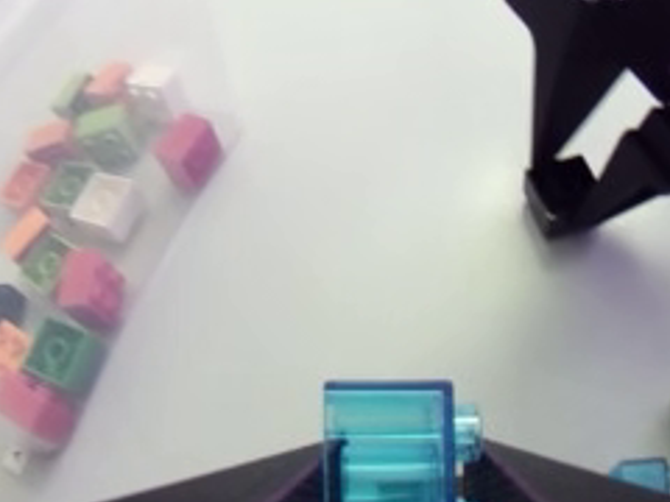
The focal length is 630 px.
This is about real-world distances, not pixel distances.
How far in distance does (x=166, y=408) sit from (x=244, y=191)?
128mm

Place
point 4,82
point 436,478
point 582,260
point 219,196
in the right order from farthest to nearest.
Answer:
point 219,196 > point 582,260 > point 4,82 > point 436,478

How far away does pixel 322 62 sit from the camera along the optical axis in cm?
39.6

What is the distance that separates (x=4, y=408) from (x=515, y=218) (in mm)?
261

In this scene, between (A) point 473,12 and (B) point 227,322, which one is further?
(A) point 473,12

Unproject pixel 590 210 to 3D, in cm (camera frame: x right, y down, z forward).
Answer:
(11.3, -1.9, 26.6)

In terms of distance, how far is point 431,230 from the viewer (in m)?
0.316

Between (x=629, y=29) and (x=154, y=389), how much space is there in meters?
0.269

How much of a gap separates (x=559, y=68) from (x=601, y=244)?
9.7 centimetres

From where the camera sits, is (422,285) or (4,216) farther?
(422,285)

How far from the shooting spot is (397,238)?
12.51 inches

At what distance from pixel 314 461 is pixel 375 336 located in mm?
208

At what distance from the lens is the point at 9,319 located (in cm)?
24.2

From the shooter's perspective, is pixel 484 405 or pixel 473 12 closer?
pixel 484 405

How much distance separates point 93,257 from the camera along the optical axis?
0.944 feet

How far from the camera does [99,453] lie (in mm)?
293

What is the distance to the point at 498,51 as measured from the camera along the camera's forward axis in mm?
370

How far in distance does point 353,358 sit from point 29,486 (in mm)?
188

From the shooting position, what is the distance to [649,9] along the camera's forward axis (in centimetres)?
19.3

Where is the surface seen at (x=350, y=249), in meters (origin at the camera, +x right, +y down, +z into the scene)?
(0.008, -0.001, 0.320)

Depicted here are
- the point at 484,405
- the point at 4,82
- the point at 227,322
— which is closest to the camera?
the point at 4,82

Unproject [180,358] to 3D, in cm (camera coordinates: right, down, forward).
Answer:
(-7.9, 5.3, 31.1)

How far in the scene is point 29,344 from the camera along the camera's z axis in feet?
0.845
